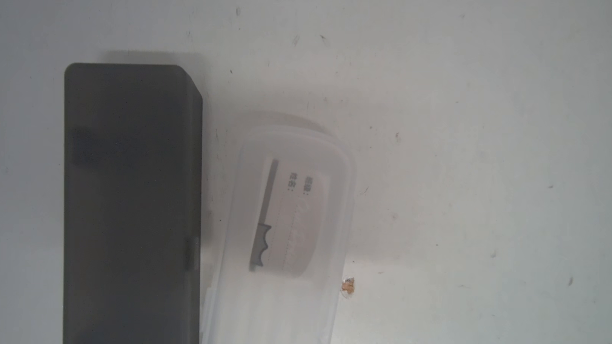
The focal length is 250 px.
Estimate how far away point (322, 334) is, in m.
0.167
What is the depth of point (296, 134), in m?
0.168
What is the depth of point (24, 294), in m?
0.171
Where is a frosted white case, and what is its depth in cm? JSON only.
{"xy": [266, 323], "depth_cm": 16.7}
